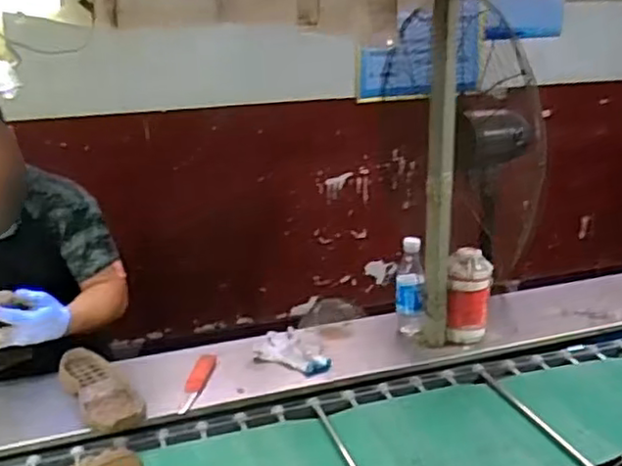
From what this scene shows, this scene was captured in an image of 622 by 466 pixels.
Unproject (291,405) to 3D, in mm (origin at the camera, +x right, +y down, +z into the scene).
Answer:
(-37, 325, 1252)

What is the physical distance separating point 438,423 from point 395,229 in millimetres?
1737

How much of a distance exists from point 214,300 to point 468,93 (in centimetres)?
146.2

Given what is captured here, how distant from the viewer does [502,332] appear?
146.3 cm

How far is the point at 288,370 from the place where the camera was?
129.3 cm

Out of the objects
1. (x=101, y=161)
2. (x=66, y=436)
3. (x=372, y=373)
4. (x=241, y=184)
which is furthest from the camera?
(x=241, y=184)

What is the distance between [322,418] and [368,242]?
173.5cm

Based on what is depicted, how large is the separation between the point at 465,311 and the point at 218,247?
1.517m

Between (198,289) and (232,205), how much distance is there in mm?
371

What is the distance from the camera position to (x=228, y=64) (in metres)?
2.462

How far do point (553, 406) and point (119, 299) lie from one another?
0.930m

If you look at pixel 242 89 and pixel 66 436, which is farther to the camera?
pixel 242 89

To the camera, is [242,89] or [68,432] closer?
[68,432]

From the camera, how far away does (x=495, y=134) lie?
1723 millimetres

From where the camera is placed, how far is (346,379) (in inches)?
52.21

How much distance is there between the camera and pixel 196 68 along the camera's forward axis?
7.859 ft

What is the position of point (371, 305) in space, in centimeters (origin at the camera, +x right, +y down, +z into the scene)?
(26.5, 31.8, 290.6)

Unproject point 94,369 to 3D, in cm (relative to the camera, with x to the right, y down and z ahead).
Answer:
(-41.7, 26.3, 128.6)

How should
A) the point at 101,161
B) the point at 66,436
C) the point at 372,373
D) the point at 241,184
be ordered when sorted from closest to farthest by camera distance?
the point at 66,436
the point at 372,373
the point at 101,161
the point at 241,184

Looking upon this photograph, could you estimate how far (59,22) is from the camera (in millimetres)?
1039

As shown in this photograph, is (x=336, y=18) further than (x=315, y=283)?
No

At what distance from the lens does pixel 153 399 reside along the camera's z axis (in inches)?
47.45

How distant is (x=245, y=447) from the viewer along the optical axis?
1091 mm
